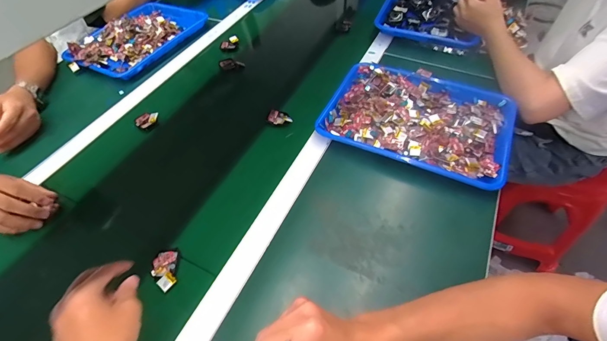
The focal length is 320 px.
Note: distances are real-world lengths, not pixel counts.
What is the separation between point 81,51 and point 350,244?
819mm

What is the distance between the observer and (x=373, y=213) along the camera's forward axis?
0.511 m

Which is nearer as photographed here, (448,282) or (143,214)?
(448,282)

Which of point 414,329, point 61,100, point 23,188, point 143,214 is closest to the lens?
point 414,329

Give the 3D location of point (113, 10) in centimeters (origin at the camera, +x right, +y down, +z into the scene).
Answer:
(-57.8, -48.9, 97.7)

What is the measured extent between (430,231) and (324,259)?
167 mm

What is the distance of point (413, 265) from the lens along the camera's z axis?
45.4 centimetres

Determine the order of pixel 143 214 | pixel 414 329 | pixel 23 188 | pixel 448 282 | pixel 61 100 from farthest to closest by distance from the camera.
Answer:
pixel 143 214
pixel 61 100
pixel 23 188
pixel 448 282
pixel 414 329

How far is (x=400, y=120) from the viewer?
0.616 metres

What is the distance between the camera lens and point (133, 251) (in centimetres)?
82.7

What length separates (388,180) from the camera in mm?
548

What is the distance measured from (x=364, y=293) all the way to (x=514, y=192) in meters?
0.696

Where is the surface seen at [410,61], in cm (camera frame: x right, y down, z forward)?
(25.8, -26.1, 77.2)

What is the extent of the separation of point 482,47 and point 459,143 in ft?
1.081

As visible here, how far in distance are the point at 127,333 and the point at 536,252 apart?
1.246 meters

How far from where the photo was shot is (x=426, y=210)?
1.669ft

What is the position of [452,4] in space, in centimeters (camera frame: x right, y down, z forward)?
(39.7, -44.5, 85.6)

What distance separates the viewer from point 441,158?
1.779 ft

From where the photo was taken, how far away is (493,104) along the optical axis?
63.1 centimetres

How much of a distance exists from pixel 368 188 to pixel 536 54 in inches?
27.64

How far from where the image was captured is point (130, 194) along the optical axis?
831 mm

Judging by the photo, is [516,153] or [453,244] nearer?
[453,244]
